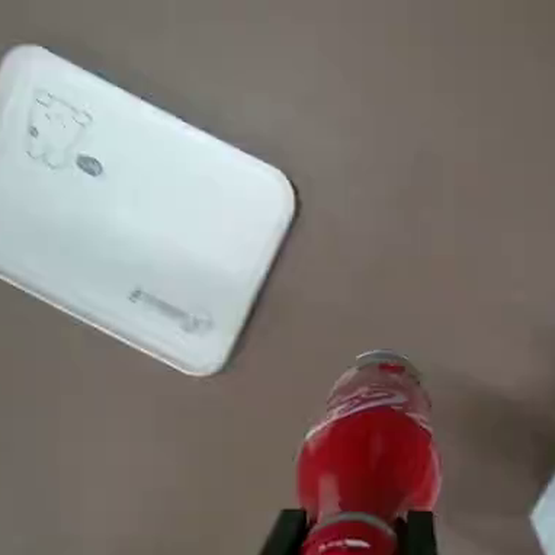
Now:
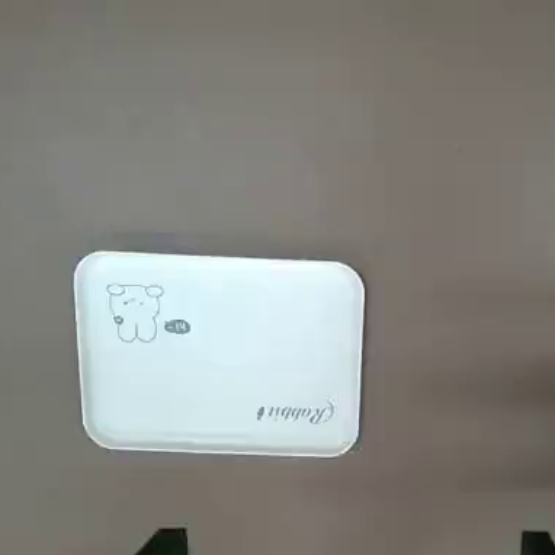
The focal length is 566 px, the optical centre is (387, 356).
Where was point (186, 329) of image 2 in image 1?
[97, 172]
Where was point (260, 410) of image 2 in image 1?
[136, 292]
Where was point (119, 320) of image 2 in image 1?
[34, 132]
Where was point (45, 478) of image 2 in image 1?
out of view
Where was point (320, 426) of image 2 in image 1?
[191, 337]
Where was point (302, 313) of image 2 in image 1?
[222, 208]
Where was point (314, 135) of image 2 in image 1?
[311, 27]
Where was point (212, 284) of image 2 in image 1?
[143, 136]
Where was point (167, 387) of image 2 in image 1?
[53, 224]
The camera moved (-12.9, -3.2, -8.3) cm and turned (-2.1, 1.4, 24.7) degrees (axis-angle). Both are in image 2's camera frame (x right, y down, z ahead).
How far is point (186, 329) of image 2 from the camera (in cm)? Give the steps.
In image 1: (97, 172)
Lens distortion: small
Corrected for the turn = (97, 172) rotated by (2.1, -1.4, -24.7) degrees = (21, 292)
Disparity in x = 21 - 186 = -165 px
Pixels from centre = 21 - 387 = -366 px
Depth = (focal length * move right - pixels from centre * move ahead) / disparity = (566 * (-12.9) - (-366) * (-8.3)) / (-165) = (-7301.4 - 3037.8) / (-165) = -10339.2 / (-165) = 62.7 cm
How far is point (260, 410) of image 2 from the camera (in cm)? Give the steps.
In image 1: (136, 292)
Lens distortion: small
Corrected for the turn = (136, 292) rotated by (2.1, -1.4, -24.7) degrees = (111, 386)
Disparity in x = 111 - 260 = -149 px
Pixels from centre = 111 - 387 = -276 px
Depth = (focal length * move right - pixels from centre * move ahead) / disparity = (566 * (-12.9) - (-276) * (-8.3)) / (-149) = (-7301.4 - 2290.8) / (-149) = -9592.2 / (-149) = 64.4 cm
